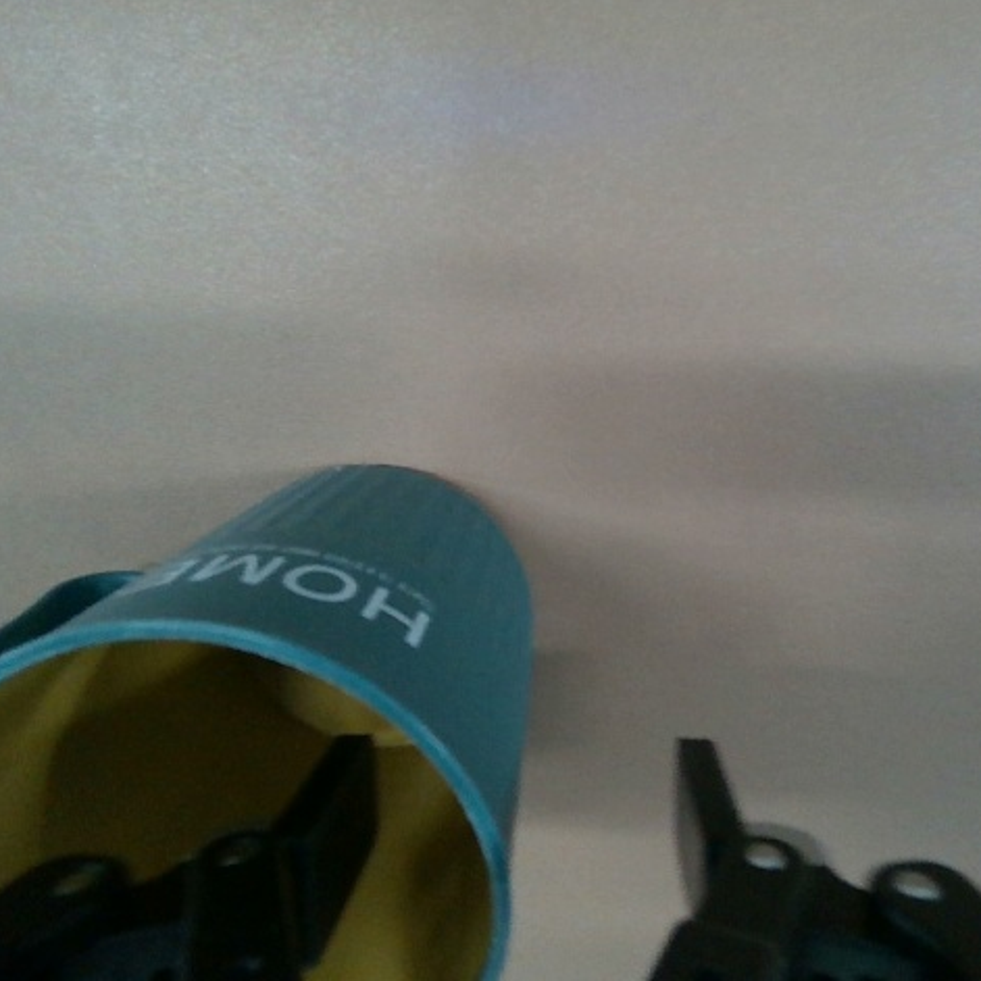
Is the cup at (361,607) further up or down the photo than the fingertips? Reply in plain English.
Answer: The cup at (361,607) is further up in the photo.
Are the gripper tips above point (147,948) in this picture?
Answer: Yes.
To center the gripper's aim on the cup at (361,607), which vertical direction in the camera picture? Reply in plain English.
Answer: In this camera frame, the fingers aim at the cup at (361,607) once they move up.
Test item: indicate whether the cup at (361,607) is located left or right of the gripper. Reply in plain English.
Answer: With the gripper as reference, the cup at (361,607) sits to the left.
